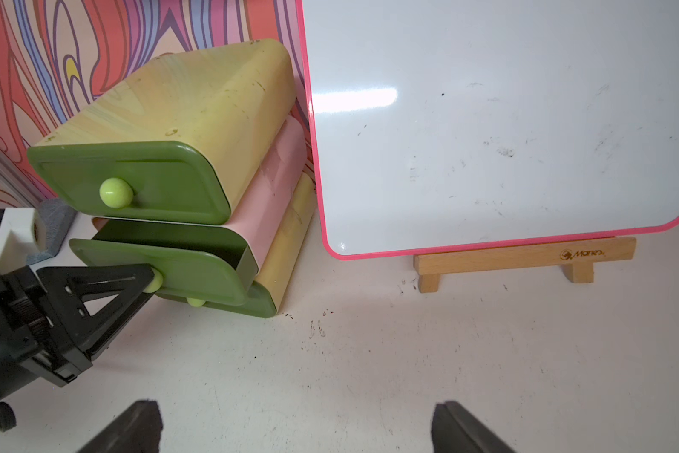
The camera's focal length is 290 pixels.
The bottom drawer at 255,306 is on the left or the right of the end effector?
Hmm, left.
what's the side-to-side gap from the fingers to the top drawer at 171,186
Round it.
That's 11 centimetres to the left.
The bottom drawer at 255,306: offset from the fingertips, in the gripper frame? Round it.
Move the gripper 6 centimetres to the left, 12 centimetres down and 22 centimetres forward.
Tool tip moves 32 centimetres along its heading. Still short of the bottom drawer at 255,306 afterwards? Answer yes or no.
no
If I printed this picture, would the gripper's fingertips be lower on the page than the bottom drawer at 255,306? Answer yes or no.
Yes.
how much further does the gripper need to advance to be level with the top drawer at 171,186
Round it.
Approx. 17 centimetres.
